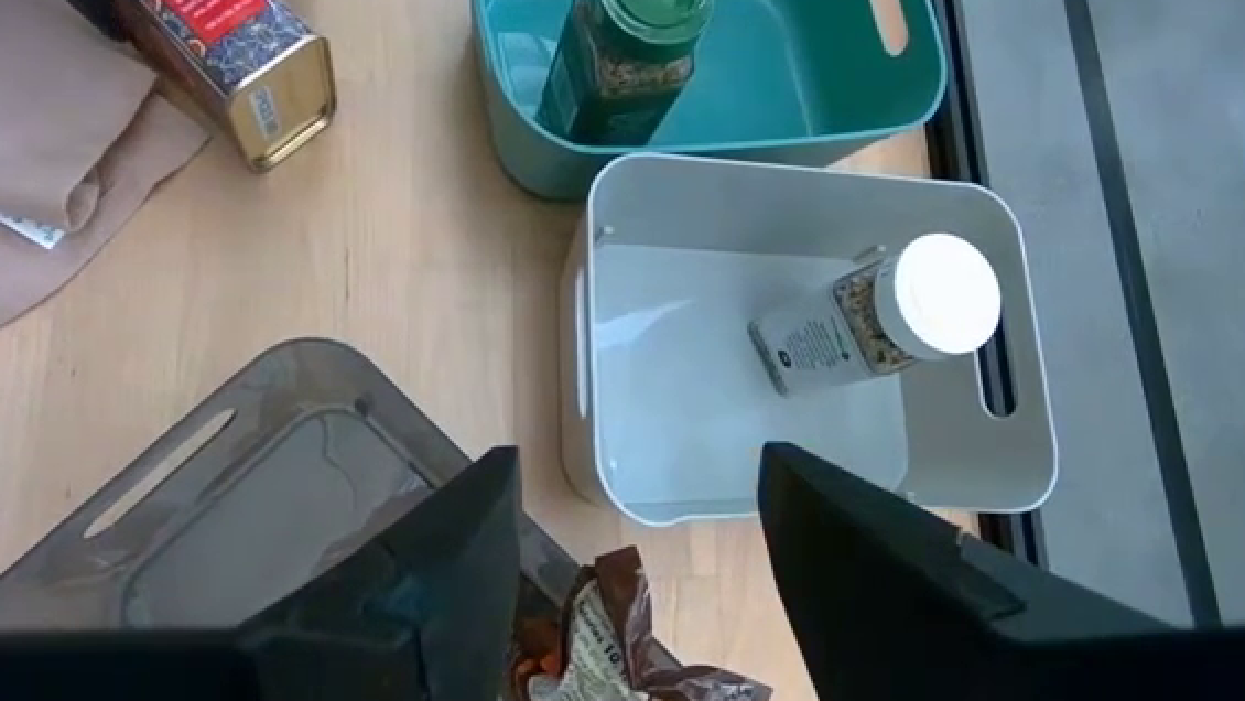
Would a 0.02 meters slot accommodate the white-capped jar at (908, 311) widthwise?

no

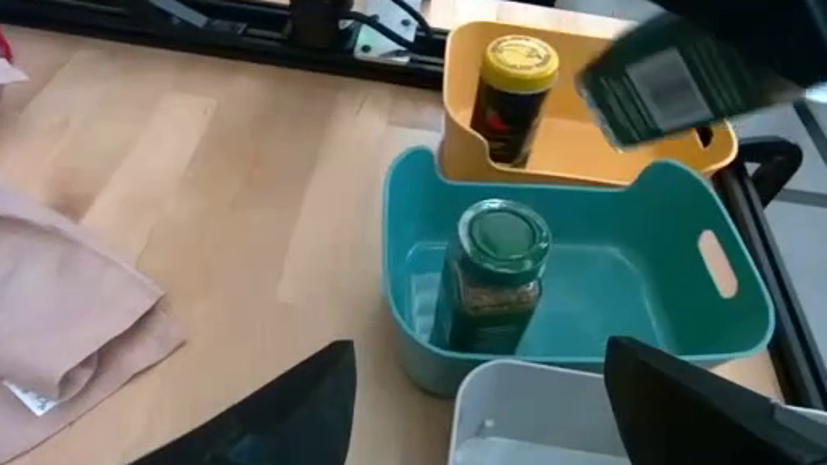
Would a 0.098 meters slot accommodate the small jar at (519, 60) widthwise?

yes

